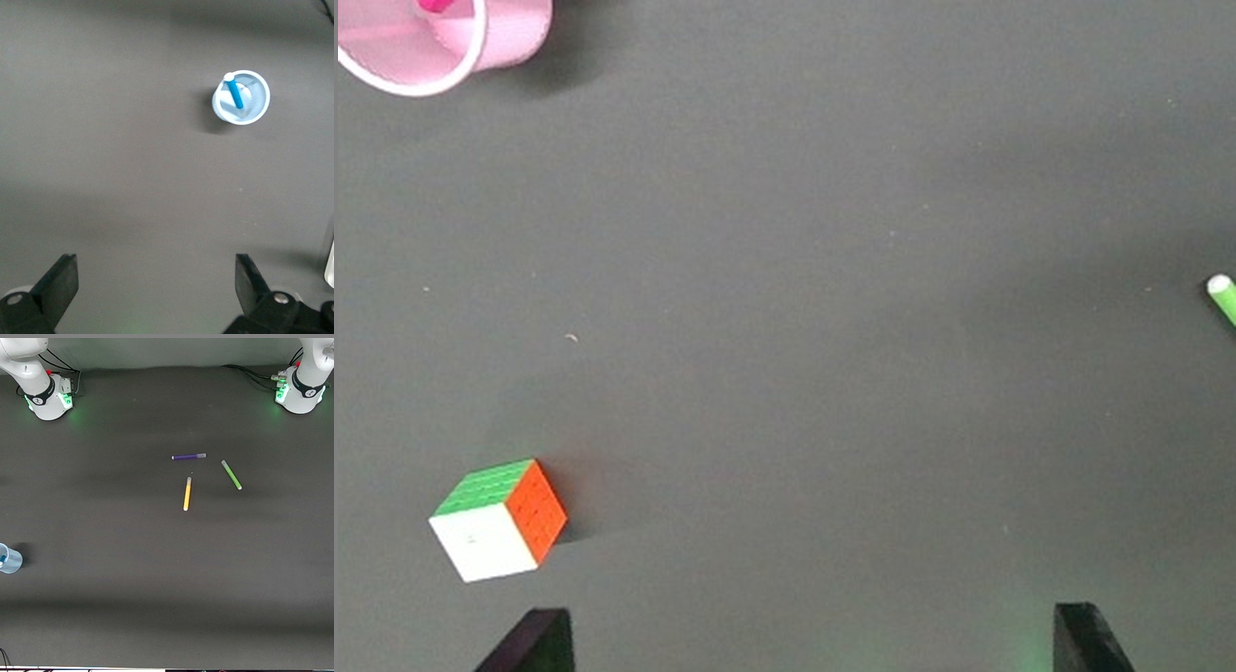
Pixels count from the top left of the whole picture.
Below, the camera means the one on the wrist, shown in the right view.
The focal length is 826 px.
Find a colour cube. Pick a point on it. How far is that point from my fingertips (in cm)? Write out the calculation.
Where the fingertips would meet: pixel (817, 658), depth ≈ 16.4 cm
Colour cube: pixel (498, 518), depth ≈ 58.5 cm
Ahead = object depth − fingertip depth = 58.5 − 16.4 = 42.1 cm
Right of the fingertips ≈ -25.4 cm
Down from the fingertips ≈ 5.9 cm
Distance = √(ahead² + right² + down²) = √(42.1² + (-25.4)² + 5.9²) = 49.5 cm
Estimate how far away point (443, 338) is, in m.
0.592
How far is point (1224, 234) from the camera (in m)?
0.533
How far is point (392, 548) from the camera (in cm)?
67.6
